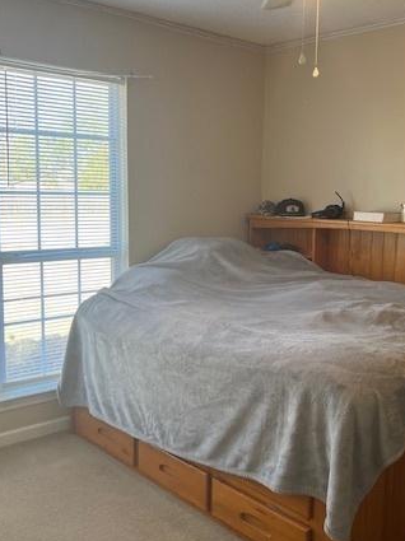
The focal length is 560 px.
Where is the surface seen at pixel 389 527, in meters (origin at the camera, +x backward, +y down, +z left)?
(-2.09, 0.97, -0.70)

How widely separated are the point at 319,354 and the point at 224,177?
2.31 meters

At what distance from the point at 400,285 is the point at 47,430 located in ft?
7.33

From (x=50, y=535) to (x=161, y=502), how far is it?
50cm

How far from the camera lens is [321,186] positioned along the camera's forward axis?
4023 mm

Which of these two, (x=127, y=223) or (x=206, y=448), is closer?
(x=206, y=448)

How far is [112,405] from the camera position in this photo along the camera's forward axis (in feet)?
9.59

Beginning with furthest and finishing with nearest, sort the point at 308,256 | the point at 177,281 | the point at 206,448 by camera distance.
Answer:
the point at 308,256 > the point at 177,281 > the point at 206,448

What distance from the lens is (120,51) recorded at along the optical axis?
11.6 feet

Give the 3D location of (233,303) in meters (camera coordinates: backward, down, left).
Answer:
(-3.05, 0.18, -0.17)

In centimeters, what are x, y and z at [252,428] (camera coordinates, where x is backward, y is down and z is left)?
(-215, 60, -19)

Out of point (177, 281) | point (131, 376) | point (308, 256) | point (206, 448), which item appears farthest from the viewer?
point (308, 256)

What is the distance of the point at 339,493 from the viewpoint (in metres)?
1.80

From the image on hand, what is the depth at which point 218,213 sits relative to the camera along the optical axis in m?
4.17

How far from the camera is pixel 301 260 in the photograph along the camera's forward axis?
12.5ft

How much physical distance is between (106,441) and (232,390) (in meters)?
1.19

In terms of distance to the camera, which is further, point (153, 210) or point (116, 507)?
point (153, 210)

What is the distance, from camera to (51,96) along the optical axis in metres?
3.32

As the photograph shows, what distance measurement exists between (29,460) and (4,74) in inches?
82.4

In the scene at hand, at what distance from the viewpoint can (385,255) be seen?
3581mm

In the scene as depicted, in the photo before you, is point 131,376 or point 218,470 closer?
point 218,470

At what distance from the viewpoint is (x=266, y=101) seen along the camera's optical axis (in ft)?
14.2

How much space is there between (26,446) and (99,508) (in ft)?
2.81
